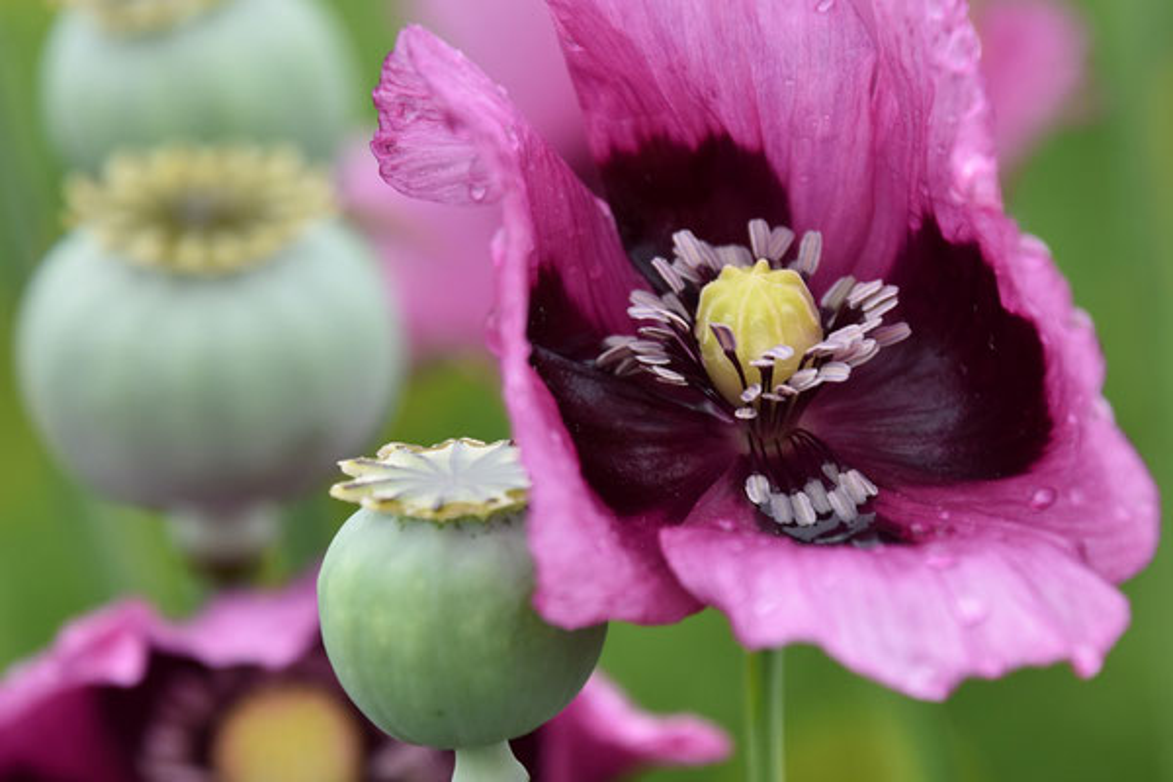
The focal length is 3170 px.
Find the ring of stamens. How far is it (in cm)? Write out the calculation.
Position in the image: (769, 403)
Endpoints: (679, 231), (863, 528)
Size in pixels = sqrt((863 - 679)**2 + (528 - 231)**2) = 349 px
Real size ~ 3.7 cm
Depth = focal length * real size / size in pixels = 3170 * 3.7 / 349 = 33.6 cm
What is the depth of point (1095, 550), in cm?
30.1
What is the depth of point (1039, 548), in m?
0.298
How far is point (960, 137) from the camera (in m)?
0.300
